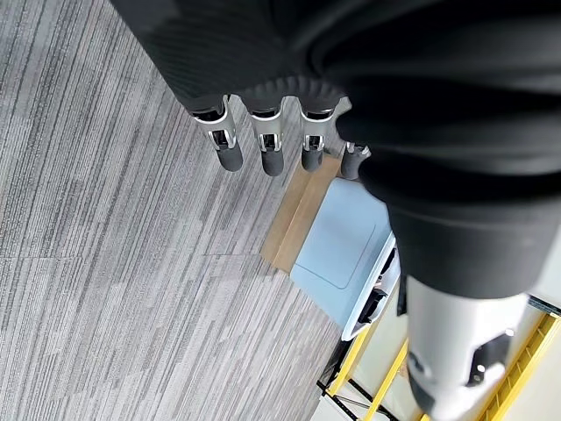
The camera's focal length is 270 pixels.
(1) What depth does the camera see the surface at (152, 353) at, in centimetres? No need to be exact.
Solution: Roughly 79 cm from the viewpoint.
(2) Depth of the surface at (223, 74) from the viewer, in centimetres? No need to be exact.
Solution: It's about 8 cm away.
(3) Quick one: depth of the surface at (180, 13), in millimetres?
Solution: Depth: 61 mm.
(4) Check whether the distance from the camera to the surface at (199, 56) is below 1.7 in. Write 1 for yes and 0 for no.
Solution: 0
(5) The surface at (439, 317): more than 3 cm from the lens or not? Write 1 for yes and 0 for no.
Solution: 1
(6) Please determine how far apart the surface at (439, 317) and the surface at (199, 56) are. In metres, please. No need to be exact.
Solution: Looks like 0.09 m.
